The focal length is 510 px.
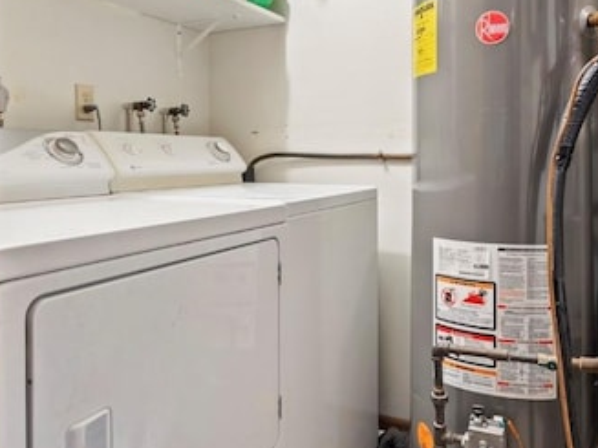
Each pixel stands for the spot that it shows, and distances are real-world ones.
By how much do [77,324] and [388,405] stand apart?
64.3 inches

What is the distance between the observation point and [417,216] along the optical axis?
1.51 m

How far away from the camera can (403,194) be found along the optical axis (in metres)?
2.07

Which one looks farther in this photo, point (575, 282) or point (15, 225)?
point (575, 282)

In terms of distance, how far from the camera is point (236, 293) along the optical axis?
46.3 inches

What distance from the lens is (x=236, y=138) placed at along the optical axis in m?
2.42

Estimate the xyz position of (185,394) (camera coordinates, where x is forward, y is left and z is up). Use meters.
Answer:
(1.05, 0.21, -0.32)

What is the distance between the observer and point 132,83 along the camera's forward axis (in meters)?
2.03

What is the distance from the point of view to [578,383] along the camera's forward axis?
1342 mm

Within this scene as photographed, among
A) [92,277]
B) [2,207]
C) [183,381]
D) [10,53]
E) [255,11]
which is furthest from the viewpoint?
[255,11]

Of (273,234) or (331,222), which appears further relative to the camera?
(331,222)

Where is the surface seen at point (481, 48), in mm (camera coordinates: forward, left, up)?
(1262, -476, 457)

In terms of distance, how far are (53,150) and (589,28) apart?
148 centimetres

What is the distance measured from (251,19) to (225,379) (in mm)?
1547

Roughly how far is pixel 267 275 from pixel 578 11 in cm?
103

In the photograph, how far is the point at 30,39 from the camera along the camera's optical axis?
5.39 feet

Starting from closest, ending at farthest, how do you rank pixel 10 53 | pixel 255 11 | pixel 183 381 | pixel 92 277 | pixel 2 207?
pixel 92 277 < pixel 183 381 < pixel 2 207 < pixel 10 53 < pixel 255 11

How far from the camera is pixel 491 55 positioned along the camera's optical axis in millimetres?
1254

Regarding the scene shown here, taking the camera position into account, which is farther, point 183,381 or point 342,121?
point 342,121

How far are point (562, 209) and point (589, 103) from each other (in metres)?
0.26

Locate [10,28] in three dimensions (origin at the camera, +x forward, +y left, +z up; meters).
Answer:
(1.59, 0.88, 0.61)

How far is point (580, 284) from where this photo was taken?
1.31 m

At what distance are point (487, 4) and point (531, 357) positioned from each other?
0.89m
